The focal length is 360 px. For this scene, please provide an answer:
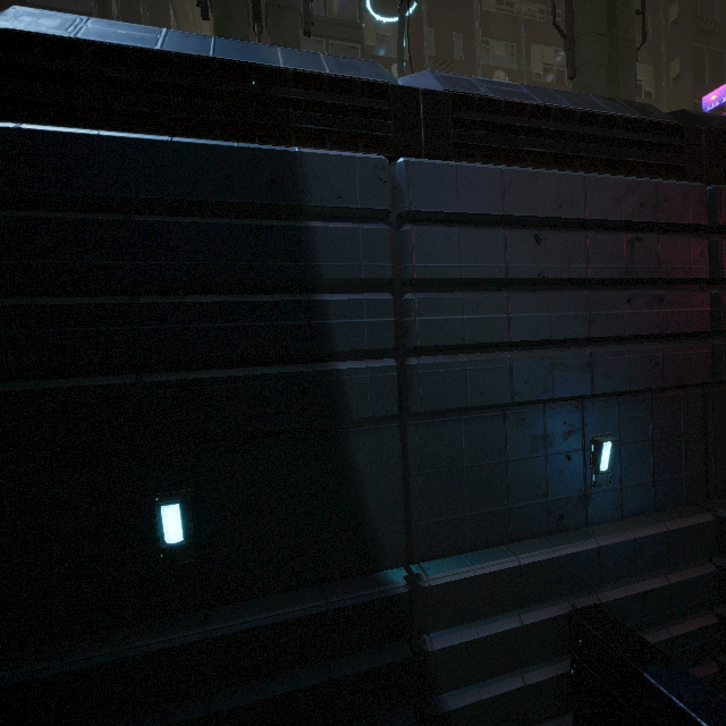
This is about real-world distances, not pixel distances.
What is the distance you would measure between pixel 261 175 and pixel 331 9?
15.5 metres

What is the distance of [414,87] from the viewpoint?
561cm

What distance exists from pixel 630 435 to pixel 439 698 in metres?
5.23

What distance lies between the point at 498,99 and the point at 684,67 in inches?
917

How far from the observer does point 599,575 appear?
5957 millimetres

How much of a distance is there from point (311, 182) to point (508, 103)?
156 inches

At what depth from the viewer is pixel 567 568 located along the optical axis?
5.80 m

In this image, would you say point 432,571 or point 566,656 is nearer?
point 432,571

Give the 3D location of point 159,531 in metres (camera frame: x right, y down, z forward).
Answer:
(-2.47, 2.04, 4.40)

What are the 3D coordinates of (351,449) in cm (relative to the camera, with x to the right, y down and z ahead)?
(-17, 122, 509)

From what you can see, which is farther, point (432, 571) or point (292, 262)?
point (432, 571)

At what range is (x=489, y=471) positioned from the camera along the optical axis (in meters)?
5.66

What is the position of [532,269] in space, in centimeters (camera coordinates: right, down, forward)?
(260, -143, 556)

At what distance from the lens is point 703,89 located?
19.5 meters

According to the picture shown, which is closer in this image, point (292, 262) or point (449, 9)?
point (292, 262)

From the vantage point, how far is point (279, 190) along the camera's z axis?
4.60 metres

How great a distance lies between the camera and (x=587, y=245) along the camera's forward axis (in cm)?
581

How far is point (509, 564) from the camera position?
555 centimetres

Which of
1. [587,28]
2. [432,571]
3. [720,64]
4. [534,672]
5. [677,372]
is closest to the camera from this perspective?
[432,571]

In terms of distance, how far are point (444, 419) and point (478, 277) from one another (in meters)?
2.16

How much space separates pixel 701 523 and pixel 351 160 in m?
8.54

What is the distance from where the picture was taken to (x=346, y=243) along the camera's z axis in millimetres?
4824

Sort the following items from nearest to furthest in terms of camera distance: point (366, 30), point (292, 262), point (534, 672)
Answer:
1. point (292, 262)
2. point (534, 672)
3. point (366, 30)
